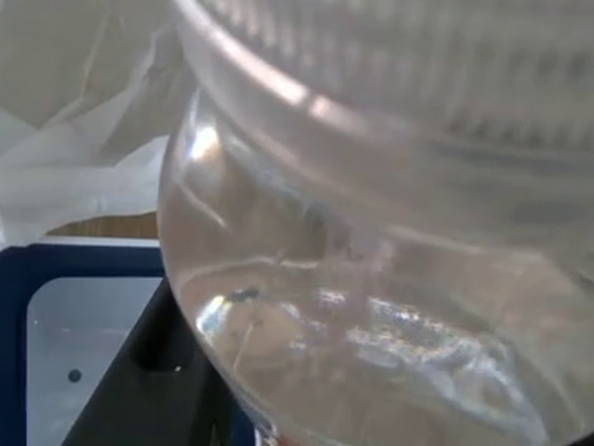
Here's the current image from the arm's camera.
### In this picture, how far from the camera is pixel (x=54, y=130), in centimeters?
About 24.0 centimeters.

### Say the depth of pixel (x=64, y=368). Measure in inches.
About 6.9 inches.

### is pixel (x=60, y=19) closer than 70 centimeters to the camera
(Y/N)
Y.

